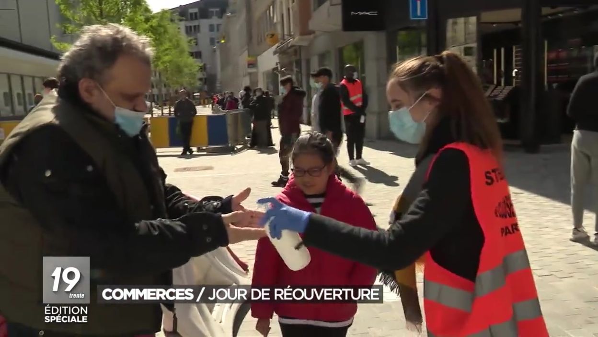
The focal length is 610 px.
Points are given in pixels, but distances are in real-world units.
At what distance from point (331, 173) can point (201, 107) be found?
6367 cm

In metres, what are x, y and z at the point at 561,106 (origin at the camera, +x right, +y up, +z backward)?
(6.13, 1.44, -14.26)

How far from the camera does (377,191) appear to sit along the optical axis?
30.7ft

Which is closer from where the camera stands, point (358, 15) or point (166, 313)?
point (166, 313)

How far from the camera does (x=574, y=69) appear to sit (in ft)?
50.6

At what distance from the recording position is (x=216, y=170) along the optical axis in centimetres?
1324

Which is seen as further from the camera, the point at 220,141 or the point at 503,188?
the point at 220,141

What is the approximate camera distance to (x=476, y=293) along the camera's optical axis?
1.94 metres

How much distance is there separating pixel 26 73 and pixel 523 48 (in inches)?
1064

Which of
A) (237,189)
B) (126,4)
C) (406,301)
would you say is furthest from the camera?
(126,4)

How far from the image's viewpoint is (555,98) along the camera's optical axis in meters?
13.1

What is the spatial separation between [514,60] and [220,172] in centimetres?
870

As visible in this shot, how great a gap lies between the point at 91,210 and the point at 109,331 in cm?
48

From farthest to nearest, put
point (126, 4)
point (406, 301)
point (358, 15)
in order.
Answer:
point (126, 4) → point (358, 15) → point (406, 301)

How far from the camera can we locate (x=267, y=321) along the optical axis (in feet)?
9.51

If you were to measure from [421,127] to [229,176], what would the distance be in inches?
392

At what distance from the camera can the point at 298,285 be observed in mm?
2809

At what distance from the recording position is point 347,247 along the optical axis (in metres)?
1.89

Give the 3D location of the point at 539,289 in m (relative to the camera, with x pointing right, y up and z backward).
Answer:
(1.97, -0.99, -5.00)

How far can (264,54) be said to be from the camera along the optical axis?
4312 cm

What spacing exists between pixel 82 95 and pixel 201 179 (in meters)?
9.78

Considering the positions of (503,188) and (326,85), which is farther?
(326,85)

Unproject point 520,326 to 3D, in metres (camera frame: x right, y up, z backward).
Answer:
(0.72, -0.51, -1.99)
